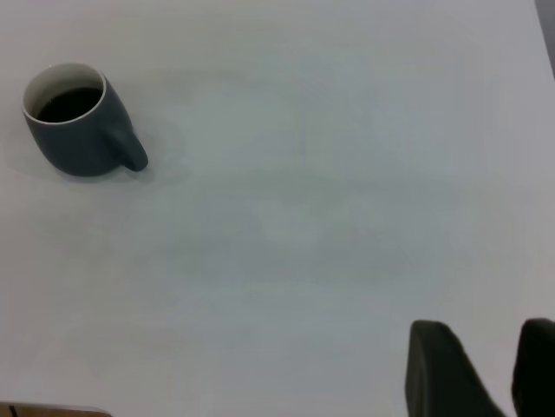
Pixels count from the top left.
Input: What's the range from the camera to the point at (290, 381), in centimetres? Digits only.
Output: 46.2
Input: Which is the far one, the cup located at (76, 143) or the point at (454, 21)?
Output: point at (454, 21)
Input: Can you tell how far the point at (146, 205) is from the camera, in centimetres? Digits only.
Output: 54.7
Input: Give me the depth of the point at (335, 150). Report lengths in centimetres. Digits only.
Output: 58.4
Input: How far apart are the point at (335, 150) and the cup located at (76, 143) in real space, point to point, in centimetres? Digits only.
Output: 26.8
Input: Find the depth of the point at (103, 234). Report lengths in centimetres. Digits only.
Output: 53.0
